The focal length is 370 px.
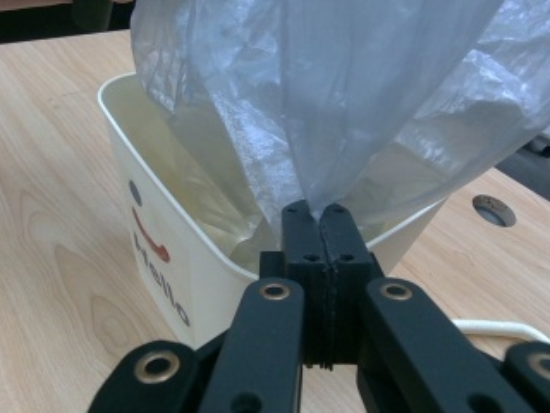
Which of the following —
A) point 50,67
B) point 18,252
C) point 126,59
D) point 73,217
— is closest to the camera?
point 18,252

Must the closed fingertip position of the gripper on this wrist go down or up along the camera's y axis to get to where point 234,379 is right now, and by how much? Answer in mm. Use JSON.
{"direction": "down", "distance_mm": 17}

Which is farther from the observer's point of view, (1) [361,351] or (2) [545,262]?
(2) [545,262]

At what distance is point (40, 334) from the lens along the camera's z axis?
0.240 m

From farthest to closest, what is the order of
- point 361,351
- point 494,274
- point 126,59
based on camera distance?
point 126,59, point 494,274, point 361,351

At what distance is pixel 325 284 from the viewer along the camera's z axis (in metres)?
0.081

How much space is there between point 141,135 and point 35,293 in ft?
0.451

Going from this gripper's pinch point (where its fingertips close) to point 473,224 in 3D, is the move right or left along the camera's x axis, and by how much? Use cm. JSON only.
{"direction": "right", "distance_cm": 20.0}

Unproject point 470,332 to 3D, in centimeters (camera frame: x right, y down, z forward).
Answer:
(15.3, 9.9, 28.9)

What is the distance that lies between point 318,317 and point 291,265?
1.3 centimetres

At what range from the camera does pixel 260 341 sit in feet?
0.189

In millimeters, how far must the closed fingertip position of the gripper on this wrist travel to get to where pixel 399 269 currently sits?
245

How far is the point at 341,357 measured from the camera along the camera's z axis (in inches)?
3.19

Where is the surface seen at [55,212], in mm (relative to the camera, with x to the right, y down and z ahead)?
(-182, 5, 311)

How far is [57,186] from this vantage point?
0.330 m

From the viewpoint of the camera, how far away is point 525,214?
1.374 feet

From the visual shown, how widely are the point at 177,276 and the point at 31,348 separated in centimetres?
12.7

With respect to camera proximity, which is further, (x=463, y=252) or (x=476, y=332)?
(x=463, y=252)

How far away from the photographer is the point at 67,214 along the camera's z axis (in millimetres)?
311

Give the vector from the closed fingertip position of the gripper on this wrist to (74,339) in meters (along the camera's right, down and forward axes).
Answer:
(-0.140, 0.080, 0.130)

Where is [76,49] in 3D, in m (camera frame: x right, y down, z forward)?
(-0.268, -0.212, 0.504)

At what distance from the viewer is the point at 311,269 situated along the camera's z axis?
0.080 m

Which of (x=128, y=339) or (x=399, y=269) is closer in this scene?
(x=128, y=339)

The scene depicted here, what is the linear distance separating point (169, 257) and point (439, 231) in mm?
288

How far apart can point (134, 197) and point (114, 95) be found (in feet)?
0.184

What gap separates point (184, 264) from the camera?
0.171m

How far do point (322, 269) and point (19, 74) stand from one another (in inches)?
19.89
